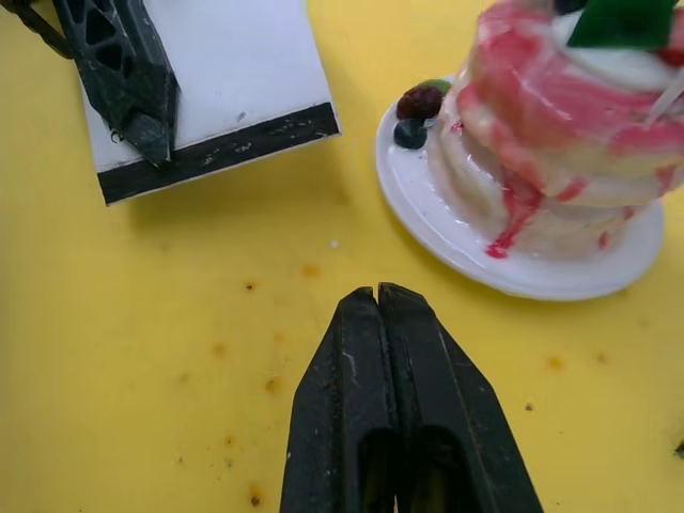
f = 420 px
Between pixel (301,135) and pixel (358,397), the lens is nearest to pixel (358,397).
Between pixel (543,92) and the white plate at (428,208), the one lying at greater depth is the white plate at (428,208).
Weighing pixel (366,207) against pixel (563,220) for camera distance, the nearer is pixel (563,220).
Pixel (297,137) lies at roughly 0.146 meters from the camera.
